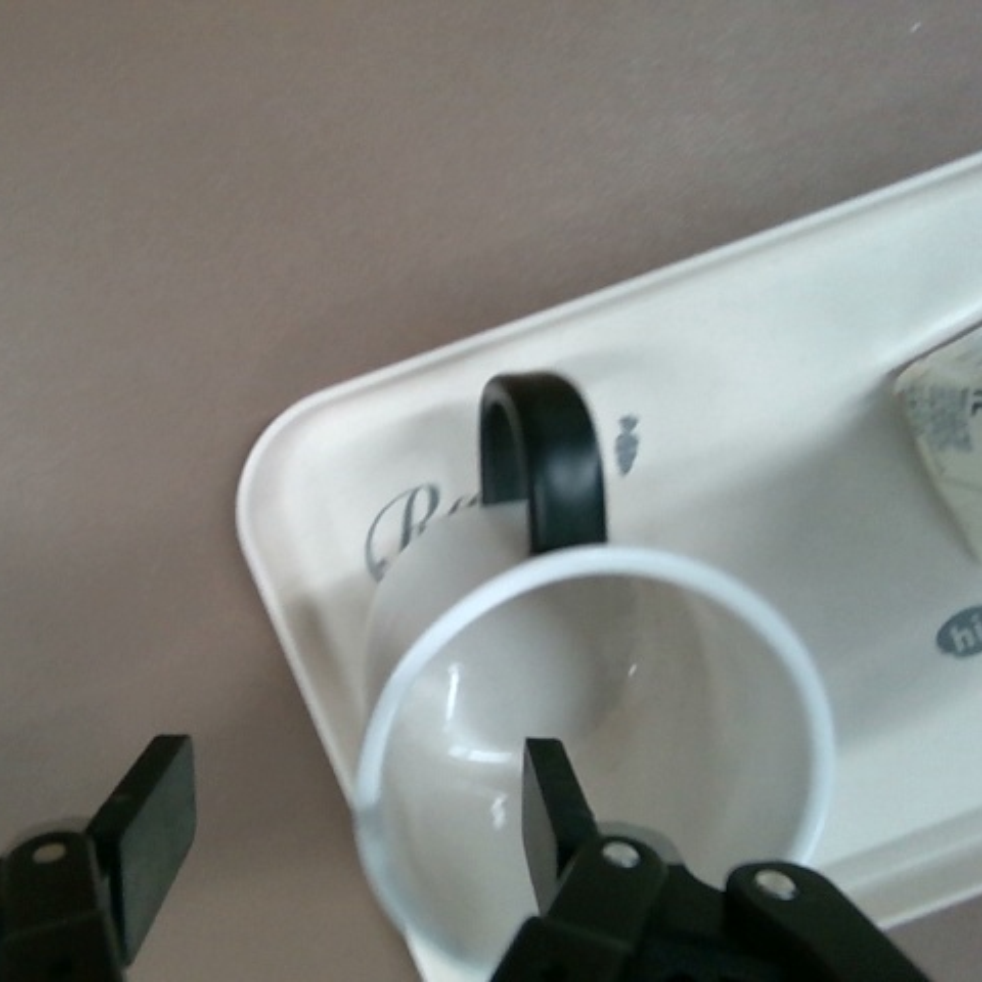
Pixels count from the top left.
Query: Assuming grippers parked at each side edge of the image and the closer one picks things up, will the right gripper pick up the tray located at (733, 369)?
Result: Yes.
Query: If the gripper swept sideways toward the cup, which of its sides, right or left, would the gripper reach first, as seen from the camera?
Result: Left.
Query: Sorting items by how far they are from the camera, farthest first, does the black handle come after the cup?
Result: Yes.
Query: Would the tray located at (733, 369) sit on the left once the photo is rotated through 180 degrees?
Result: Yes.
Query: If the gripper shifted slightly right, as seen from its camera, would its distance to the cup become larger or smaller?
Result: Smaller.
